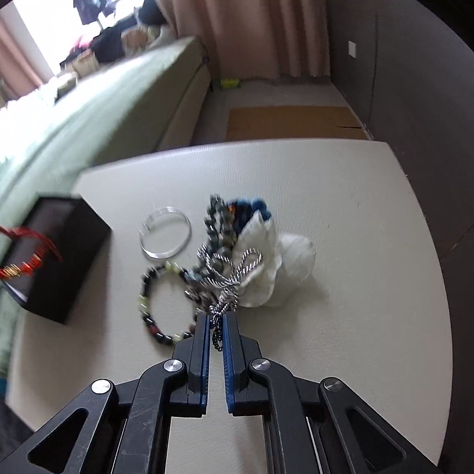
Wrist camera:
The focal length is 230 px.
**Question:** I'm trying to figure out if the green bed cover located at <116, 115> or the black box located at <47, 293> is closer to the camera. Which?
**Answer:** black box

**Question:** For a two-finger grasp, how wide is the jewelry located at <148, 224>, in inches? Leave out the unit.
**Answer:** 2.1

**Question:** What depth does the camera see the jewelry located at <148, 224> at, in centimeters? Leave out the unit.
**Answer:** 22.8

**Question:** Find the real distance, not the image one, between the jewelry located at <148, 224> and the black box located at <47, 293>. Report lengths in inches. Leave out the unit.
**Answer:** 4.8

